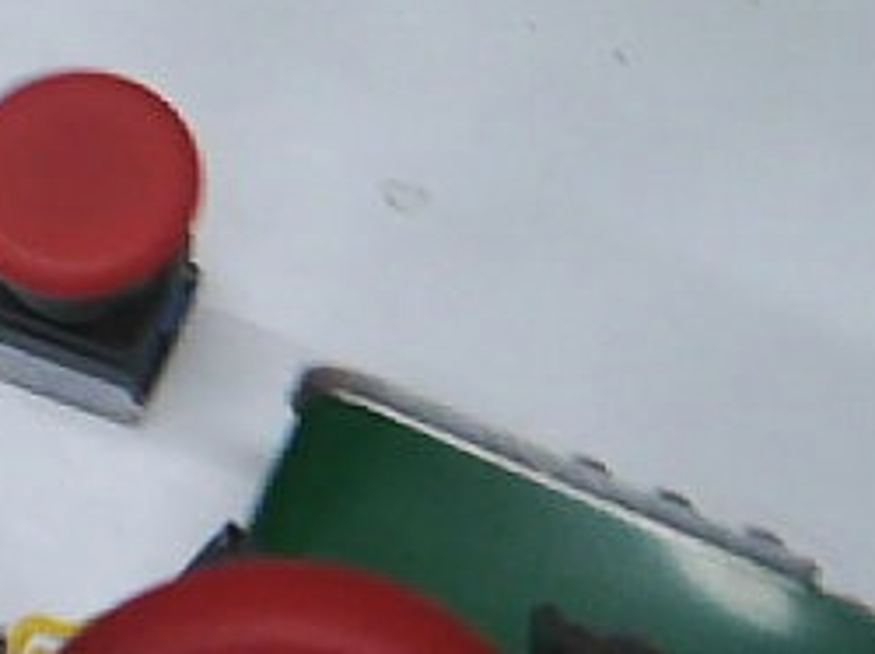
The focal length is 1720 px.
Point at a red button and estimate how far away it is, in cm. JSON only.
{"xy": [82, 169], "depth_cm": 26.0}
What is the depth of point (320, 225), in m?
0.342
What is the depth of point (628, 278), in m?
0.343
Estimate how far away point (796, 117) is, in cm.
35.8
